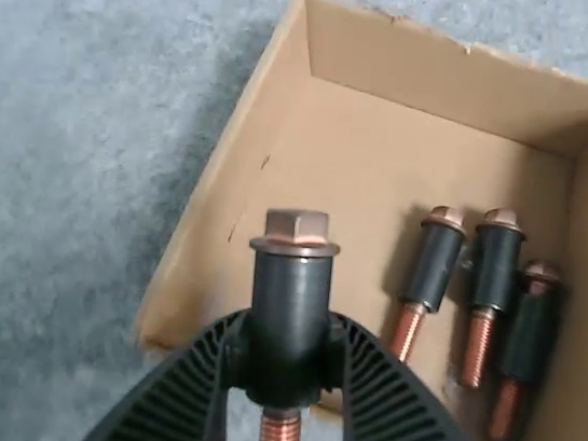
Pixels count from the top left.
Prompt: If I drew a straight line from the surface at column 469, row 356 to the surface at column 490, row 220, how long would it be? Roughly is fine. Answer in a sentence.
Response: My estimate is 6 cm.

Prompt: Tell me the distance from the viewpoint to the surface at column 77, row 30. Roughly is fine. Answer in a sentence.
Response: The surface at column 77, row 30 sits about 26 cm away.

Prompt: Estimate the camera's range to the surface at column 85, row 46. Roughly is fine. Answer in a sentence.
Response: The camera is 26 cm from the surface at column 85, row 46.

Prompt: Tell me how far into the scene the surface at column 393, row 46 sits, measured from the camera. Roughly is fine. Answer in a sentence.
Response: That's 21 cm.

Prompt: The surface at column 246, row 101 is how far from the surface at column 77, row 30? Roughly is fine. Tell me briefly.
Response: Approximately 13 cm.

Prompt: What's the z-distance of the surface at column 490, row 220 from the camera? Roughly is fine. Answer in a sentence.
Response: It's 20 cm away.

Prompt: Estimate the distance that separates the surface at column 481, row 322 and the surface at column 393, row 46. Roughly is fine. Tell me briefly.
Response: Around 12 cm, point to point.

